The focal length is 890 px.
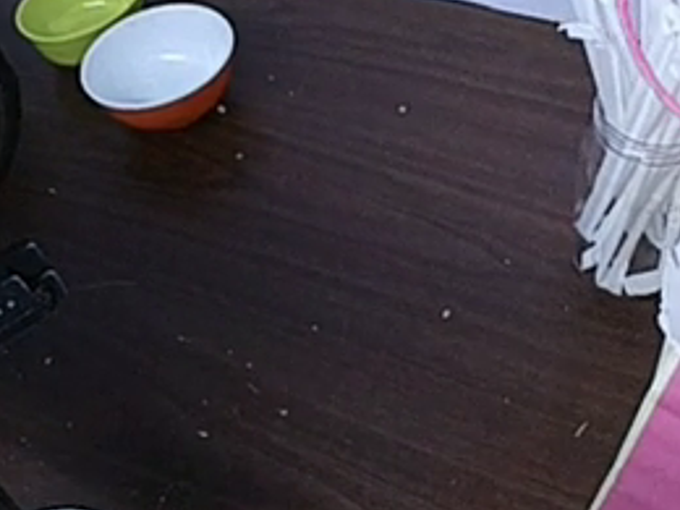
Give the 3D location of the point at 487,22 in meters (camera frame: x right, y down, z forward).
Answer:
(0.121, -0.184, 0.690)

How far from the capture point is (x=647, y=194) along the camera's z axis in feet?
1.481

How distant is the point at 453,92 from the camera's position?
644 millimetres

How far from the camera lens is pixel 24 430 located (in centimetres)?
51.3

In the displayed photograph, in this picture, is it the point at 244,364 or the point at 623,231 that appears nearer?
the point at 623,231

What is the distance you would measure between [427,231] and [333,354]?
10.6 centimetres

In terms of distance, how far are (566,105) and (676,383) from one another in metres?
0.451

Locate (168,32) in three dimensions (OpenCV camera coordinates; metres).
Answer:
(-0.131, -0.174, 0.668)

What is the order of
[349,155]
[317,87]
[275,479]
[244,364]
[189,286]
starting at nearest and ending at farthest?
[275,479] → [244,364] → [189,286] → [349,155] → [317,87]

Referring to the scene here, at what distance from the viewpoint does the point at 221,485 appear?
0.477 meters

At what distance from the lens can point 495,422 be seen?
1.580 ft

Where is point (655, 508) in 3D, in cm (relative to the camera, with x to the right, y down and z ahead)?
(9.6, 7.4, 24.9)

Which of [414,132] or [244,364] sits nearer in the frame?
[244,364]

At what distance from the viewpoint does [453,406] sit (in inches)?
19.34

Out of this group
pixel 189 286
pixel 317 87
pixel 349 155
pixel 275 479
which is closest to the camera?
pixel 275 479

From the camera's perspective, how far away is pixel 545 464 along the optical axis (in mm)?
462

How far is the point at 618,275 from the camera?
509mm

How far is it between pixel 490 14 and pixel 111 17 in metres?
0.324

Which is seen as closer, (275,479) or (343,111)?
(275,479)

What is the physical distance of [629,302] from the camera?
0.517m

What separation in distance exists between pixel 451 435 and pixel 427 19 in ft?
1.190

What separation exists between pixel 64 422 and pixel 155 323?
0.086m

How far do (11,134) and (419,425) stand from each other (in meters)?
0.396
